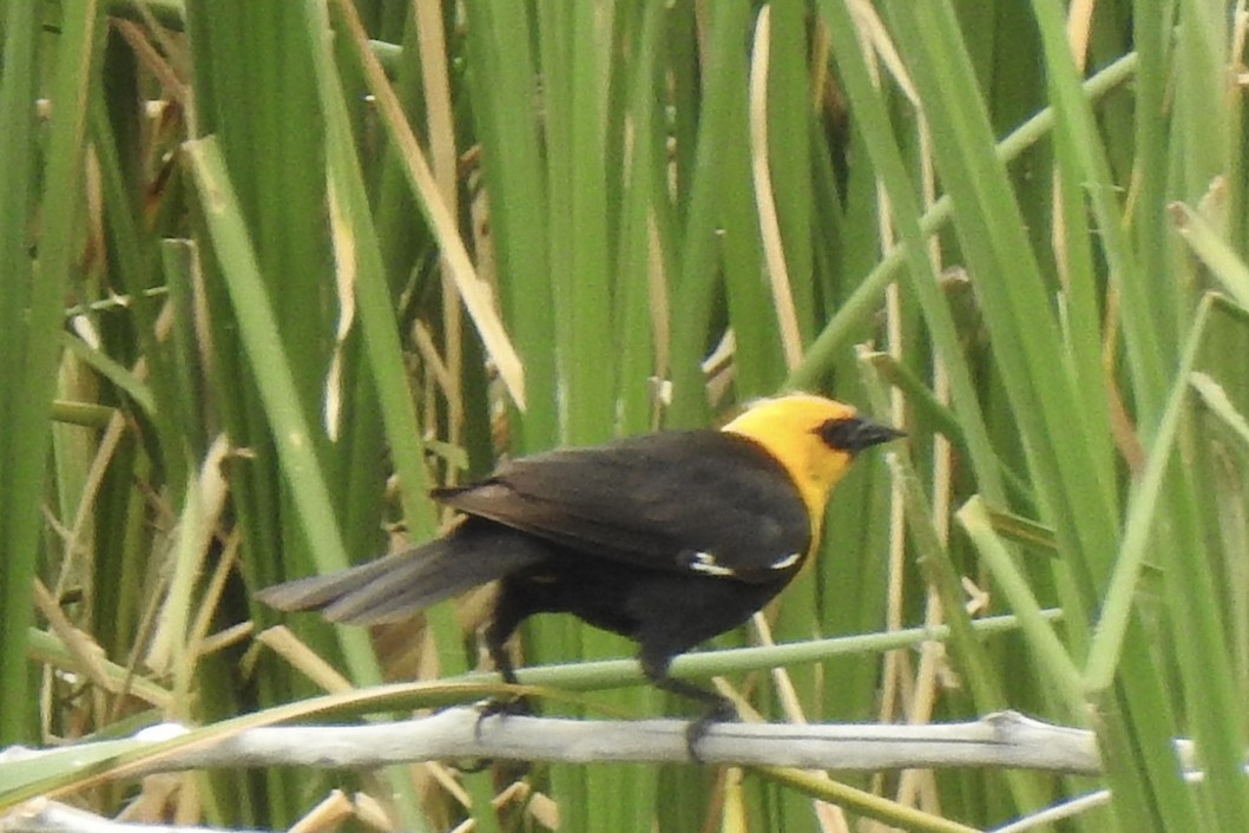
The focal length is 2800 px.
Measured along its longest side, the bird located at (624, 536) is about 24cm.
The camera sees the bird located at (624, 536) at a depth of 101cm.
